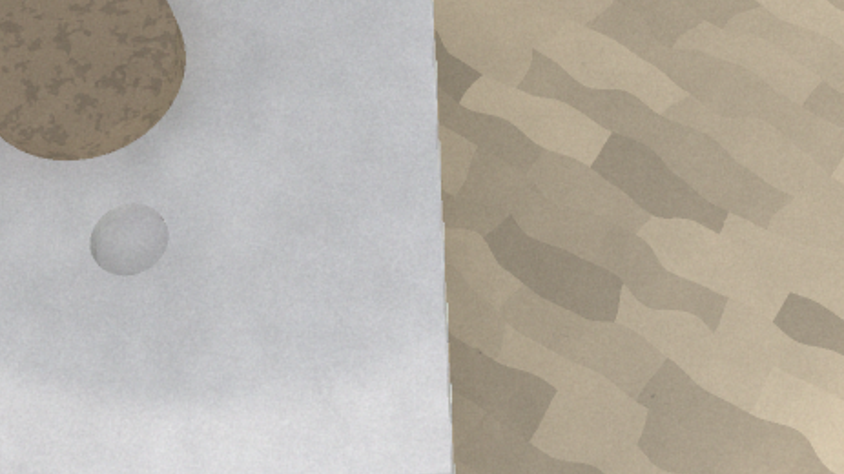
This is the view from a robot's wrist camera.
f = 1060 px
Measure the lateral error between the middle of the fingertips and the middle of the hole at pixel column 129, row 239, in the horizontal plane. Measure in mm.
106
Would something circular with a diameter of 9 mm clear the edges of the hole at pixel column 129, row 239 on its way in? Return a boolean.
true
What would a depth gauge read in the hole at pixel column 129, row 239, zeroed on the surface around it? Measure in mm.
5
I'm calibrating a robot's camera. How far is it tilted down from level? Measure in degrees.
65
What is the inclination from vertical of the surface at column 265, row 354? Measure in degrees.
90
